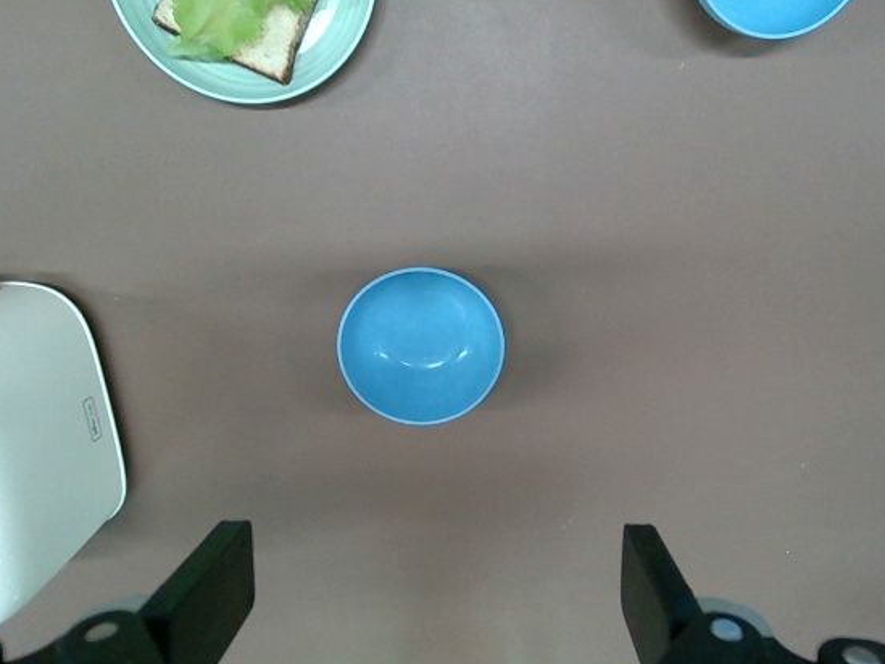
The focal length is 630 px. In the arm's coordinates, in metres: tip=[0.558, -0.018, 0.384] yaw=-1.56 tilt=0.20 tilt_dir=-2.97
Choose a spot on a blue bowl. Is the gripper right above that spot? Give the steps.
Blue bowl: at (419, 345)
Going straight down, the gripper lands at: (453, 247)
Gap right in the picture: about -0.032 m
Gap up in the picture: about -0.085 m
Picture right, in the arm's axes = (cos(yaw), sin(yaw)) = (cos(-1.56), sin(-1.56)) = (0.011, -1.000)
Picture up, in the arm's axes = (-sin(yaw), cos(yaw)) = (1.000, 0.011)
Move = gap right * picture right + gap up * picture up = -0.032 * (0.011, -1.000) + (-0.085) * (1.000, 0.011) = (-0.085, 0.031) m
New position = tip + move = (0.558, -0.018) + (-0.085, 0.031) = (0.473, 0.013) m
Distance to move = sqrt((-0.085)^2 + 0.031^2) = 0.090 m
Lined up (within 0.02 m)? 0.090 >= 0.02, so no
